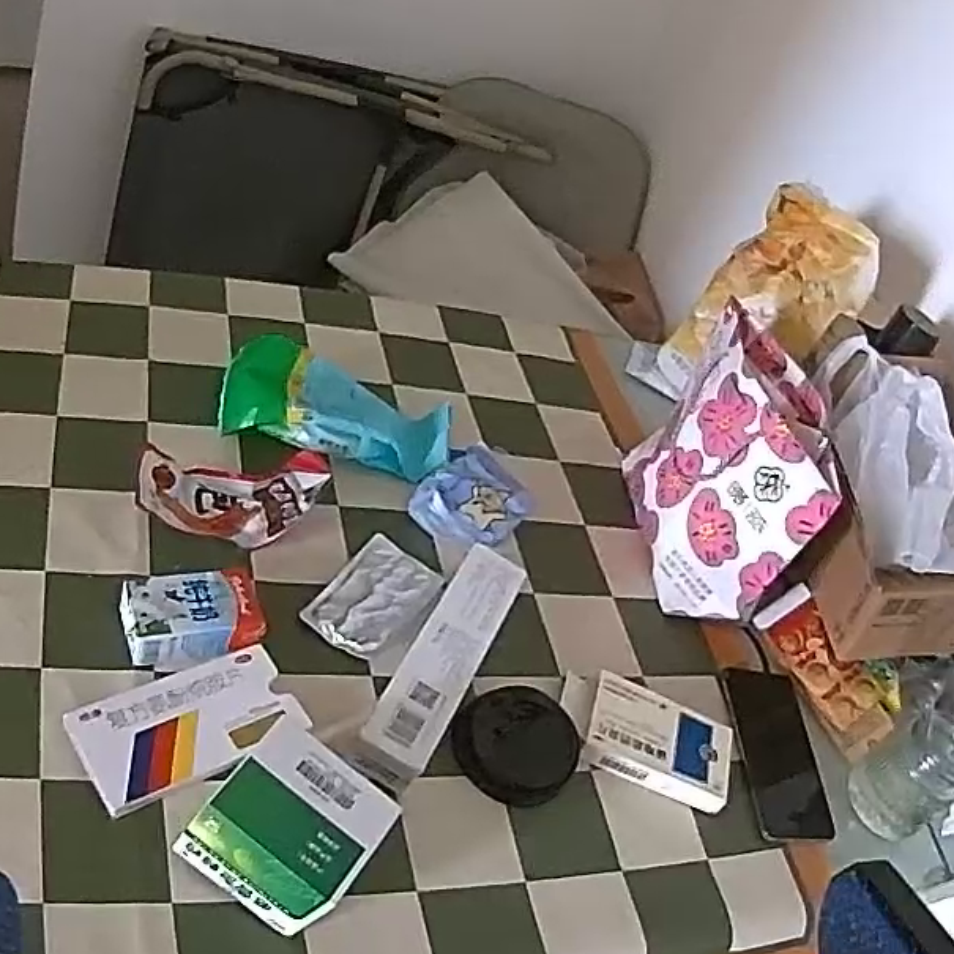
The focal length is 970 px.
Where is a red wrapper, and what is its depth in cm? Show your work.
Position in the image: (229, 497)
Edges: (136, 495), (317, 502)
Span in pixels = sqrt((317 - 136)^2 + (502 - 495)^2) = 181 px
Real span: about 13.9 cm
Depth = focal length * real span / span in pixels = 970 * 13.9 / 181 = 74.5 cm
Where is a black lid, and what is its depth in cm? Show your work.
Position in the image: (516, 746)
Edges: (464, 700), (567, 786)
Span in pixels = sqrt((567 - 464)^2 + (786 - 700)^2) = 134 px
Real span: about 9.2 cm
Depth = focal length * real span / span in pixels = 970 * 9.2 / 134 = 66.6 cm
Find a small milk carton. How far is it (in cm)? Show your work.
Position in the image: (185, 615)
Edges: (125, 633), (256, 598)
Span in pixels = sqrt((256 - 125)^2 + (633 - 598)^2) = 136 px
Real span: about 9.1 cm
Depth = focal length * real span / span in pixels = 970 * 9.1 / 136 = 64.9 cm
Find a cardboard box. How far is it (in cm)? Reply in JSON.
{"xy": [915, 588], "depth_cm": 71.8}
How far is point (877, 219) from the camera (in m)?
0.999
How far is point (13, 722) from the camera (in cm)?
55.8
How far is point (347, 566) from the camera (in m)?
0.724
